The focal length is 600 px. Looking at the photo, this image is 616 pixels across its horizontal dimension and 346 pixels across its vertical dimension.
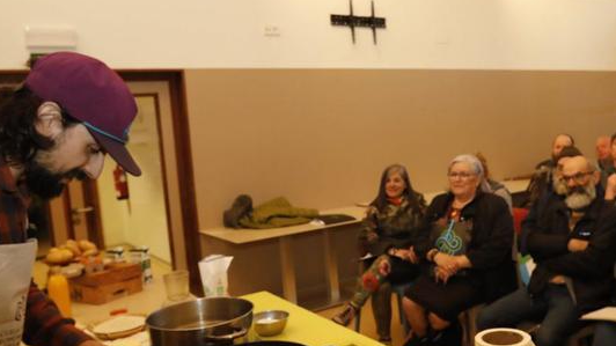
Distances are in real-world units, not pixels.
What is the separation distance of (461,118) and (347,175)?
1.42 meters

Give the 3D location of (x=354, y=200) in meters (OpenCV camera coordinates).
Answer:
(0.41, 0.24, 5.18)

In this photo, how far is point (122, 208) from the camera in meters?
5.65

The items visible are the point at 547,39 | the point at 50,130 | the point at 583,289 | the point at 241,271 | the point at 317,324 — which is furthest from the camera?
the point at 547,39

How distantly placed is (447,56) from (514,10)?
3.55 feet

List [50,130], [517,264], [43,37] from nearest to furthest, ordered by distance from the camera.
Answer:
[50,130] → [517,264] → [43,37]

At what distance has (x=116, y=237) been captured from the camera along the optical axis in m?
5.73

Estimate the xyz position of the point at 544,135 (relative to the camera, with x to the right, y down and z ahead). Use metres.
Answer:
(2.60, -0.41, 6.35)

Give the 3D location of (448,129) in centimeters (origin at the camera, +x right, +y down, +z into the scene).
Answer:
(136, -43, 567)

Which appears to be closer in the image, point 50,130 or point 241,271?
point 50,130

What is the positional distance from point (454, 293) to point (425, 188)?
8.45ft

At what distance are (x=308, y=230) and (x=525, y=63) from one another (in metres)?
3.44

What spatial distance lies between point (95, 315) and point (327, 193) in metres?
2.83

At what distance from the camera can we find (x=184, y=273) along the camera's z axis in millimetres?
2134

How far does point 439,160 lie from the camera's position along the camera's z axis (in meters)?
5.64

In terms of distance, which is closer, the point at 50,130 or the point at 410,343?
the point at 50,130

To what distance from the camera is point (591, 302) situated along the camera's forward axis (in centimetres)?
261

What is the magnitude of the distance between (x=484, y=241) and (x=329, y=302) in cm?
187

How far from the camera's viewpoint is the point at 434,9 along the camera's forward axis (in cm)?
551

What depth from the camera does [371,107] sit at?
5.20 m

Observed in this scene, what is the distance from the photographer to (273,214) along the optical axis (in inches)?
176

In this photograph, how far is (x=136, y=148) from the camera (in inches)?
204

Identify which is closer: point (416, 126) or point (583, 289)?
point (583, 289)
